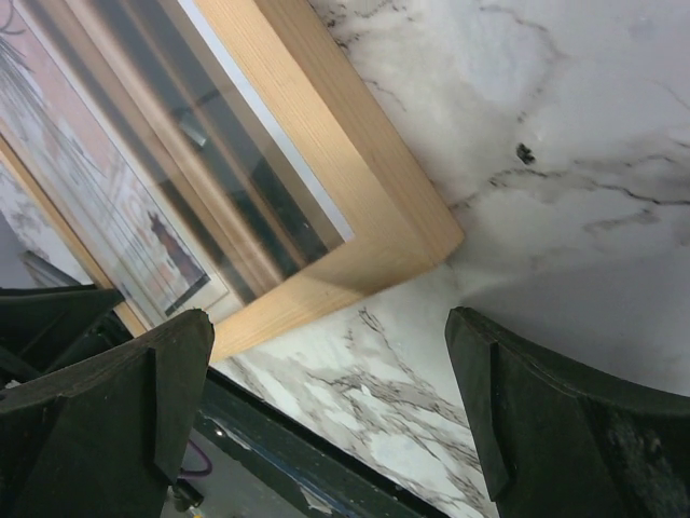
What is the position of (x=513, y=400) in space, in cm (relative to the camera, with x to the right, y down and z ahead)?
(3.7, 3.1, 9.5)

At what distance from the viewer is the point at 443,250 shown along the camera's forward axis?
0.409 ft

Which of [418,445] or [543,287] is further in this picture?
[418,445]

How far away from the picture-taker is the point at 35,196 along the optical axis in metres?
0.387

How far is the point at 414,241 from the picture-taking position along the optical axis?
0.122 meters

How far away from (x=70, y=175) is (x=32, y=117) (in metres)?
0.048

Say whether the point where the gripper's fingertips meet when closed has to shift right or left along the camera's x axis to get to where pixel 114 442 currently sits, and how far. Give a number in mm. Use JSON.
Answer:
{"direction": "left", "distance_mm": 42}

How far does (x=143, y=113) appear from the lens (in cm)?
20.6

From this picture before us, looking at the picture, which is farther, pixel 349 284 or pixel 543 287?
pixel 349 284

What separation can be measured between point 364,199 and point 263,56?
52 millimetres

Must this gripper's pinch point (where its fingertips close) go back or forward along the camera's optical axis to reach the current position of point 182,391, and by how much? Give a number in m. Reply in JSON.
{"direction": "back", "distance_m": 0.028}

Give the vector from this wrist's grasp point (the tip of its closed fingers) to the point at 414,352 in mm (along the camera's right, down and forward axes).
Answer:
(34, 18, 28)

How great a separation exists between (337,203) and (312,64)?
41 mm

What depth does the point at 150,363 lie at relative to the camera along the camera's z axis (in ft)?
0.333

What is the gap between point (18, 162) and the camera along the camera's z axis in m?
0.388

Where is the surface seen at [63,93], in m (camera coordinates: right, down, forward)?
(-0.175, -0.103, 0.257)

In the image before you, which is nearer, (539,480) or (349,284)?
(539,480)

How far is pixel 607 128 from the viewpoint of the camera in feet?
0.313

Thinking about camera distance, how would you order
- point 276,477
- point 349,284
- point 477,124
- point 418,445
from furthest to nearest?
1. point 276,477
2. point 418,445
3. point 349,284
4. point 477,124

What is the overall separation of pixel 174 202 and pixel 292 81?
5.17 inches

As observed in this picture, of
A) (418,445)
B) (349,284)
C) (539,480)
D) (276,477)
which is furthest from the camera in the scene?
(276,477)

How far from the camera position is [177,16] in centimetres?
15.8

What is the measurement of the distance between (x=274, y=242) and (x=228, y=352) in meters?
0.103

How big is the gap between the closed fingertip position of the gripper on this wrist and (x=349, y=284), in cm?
1.3

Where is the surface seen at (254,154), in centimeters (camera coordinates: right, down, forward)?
(-3.6, -4.2, 16.6)

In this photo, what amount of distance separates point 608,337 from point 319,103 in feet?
0.348

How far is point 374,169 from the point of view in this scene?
0.120 metres
